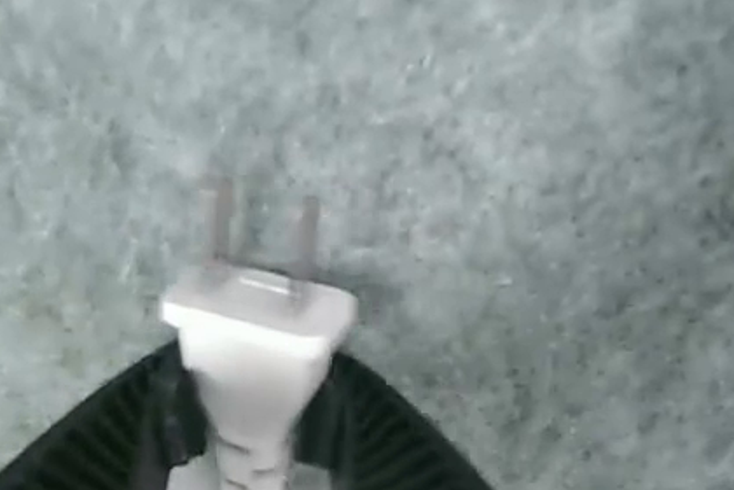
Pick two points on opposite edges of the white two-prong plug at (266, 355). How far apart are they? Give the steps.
Actual size ≈ 2.4 cm
Opposite edges: (162, 314), (324, 378)
Apparent size = √((324 − 162)² + (378 − 314)²) = 174 px
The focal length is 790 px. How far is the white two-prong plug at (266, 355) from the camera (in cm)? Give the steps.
Distance = focal length × actual size / apparent size = 790 × 2.4 / 174 = 10.9 cm
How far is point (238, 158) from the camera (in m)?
0.11
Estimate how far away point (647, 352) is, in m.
0.12
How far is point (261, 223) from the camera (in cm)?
11.1
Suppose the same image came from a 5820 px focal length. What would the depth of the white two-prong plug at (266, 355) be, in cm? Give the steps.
Distance = focal length × actual size / apparent size = 5820 × 2.4 / 174 = 80.3 cm
